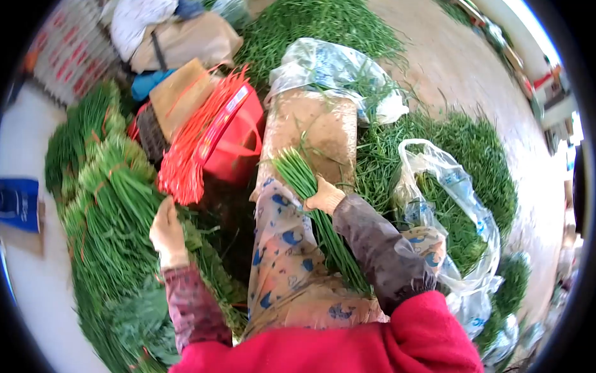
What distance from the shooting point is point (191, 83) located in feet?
2.224

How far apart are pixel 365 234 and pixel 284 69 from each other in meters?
0.651

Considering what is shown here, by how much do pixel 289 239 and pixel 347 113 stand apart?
0.486m

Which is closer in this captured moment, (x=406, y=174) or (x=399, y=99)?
(x=406, y=174)

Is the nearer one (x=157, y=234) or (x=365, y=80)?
(x=157, y=234)

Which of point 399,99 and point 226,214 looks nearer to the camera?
point 399,99

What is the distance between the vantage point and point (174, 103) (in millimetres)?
663

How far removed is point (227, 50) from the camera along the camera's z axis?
0.811m

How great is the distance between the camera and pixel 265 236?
457 mm

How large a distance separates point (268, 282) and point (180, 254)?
210 mm

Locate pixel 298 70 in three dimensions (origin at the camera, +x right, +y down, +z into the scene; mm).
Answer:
(4, -453, 668)

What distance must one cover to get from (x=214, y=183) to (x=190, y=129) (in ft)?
1.514

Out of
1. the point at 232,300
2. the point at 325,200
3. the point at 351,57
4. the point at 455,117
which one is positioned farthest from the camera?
the point at 455,117

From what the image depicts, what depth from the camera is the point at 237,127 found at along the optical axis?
55.9cm

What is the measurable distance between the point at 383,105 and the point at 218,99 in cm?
63.7

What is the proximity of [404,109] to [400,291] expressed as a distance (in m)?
0.725

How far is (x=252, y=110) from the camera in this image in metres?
0.577

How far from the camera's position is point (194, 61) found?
27.23 inches

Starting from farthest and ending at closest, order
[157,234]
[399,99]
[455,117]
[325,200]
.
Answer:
1. [455,117]
2. [399,99]
3. [325,200]
4. [157,234]

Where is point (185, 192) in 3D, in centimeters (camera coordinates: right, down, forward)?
(-30.6, 1.6, 47.0)

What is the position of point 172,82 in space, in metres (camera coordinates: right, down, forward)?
(-0.582, -0.488, 0.674)

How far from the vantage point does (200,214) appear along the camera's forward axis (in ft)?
2.938

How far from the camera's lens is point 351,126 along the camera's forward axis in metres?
0.654
